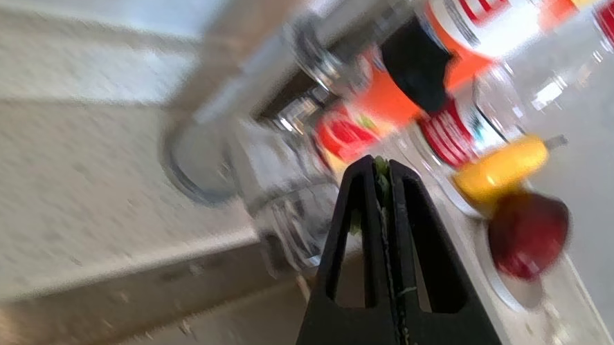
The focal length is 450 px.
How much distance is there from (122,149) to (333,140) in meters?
0.134

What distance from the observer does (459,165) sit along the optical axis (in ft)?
1.119

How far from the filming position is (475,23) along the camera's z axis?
0.762 feet

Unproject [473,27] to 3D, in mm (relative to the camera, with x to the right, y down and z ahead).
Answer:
(88, -77, 234)

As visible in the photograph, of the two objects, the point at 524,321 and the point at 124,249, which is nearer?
the point at 124,249

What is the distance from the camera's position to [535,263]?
0.411 meters

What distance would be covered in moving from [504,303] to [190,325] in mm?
328

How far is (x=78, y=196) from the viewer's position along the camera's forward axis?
24.8 cm

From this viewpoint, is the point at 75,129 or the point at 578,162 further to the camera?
the point at 578,162

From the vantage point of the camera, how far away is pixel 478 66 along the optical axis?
253mm

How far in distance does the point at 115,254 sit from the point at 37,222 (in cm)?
4.0

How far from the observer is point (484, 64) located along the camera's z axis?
0.829 feet

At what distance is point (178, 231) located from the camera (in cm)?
27.2

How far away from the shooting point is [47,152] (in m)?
0.242

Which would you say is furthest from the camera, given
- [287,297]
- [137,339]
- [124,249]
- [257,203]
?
[287,297]

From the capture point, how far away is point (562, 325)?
46.5cm

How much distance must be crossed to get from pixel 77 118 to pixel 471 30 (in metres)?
0.220

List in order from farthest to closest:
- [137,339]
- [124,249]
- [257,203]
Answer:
1. [137,339]
2. [124,249]
3. [257,203]

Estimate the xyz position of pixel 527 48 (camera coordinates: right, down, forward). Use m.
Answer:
(0.150, -0.085, 0.297)

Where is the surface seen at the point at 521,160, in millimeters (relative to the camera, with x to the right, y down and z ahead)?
(214, -12, 431)

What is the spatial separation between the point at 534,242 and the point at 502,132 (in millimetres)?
156

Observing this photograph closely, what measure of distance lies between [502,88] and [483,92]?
15 millimetres
